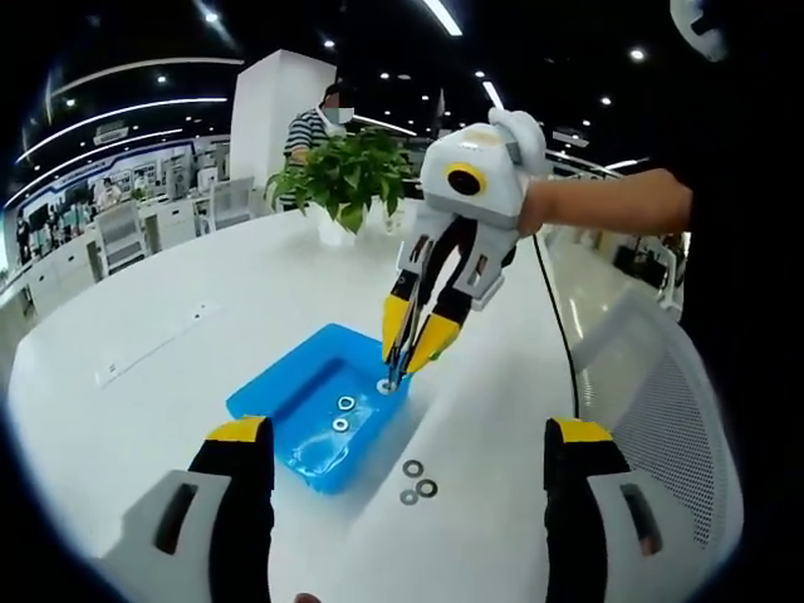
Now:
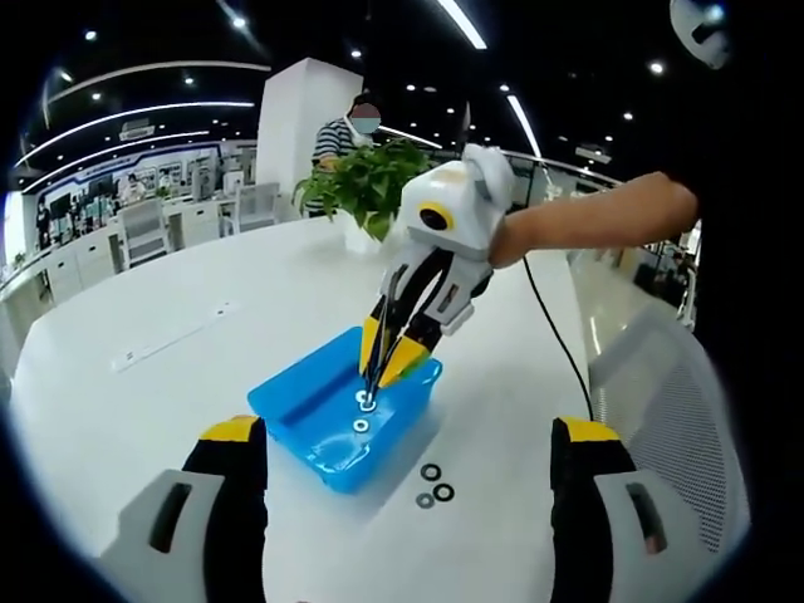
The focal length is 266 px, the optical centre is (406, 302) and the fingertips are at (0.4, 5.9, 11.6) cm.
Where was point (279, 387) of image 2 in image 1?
[257, 391]
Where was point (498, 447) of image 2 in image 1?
[482, 439]
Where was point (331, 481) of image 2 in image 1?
[313, 483]
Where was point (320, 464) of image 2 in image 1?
[301, 467]
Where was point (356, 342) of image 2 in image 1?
[333, 339]
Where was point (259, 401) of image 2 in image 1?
[238, 406]
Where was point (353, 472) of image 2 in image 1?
[335, 474]
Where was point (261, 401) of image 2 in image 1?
[240, 406]
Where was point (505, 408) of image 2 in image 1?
[489, 398]
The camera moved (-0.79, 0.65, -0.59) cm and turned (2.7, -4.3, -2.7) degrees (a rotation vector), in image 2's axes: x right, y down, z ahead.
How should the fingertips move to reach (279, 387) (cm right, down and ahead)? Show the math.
Match in image 1: (257, 391)
Lens distortion: too large to triangulate
Estimated depth ≈ 23.1 cm
Right of the camera ≈ -12.6 cm
Down from the camera ≈ 8.4 cm
From the fingertips = (right, down, depth) - fingertips = (-12.6, 8.4, 23.1) - (0.4, 5.9, 11.6) = (-13.0, 2.5, 11.5) cm
Is that point where the fingertips would close? no
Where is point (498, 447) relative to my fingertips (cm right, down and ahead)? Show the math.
Match in image 1: (482, 439)
Lens distortion: too large to triangulate
Estimated depth ≈ 23.7 cm
Right of the camera ≈ 9.6 cm
Down from the camera ≈ 15.2 cm
From the fingertips = (right, down, depth) - fingertips = (9.6, 15.2, 23.7) - (0.4, 5.9, 11.6) = (9.2, 9.3, 12.1) cm
Is that point where the fingertips would close? no
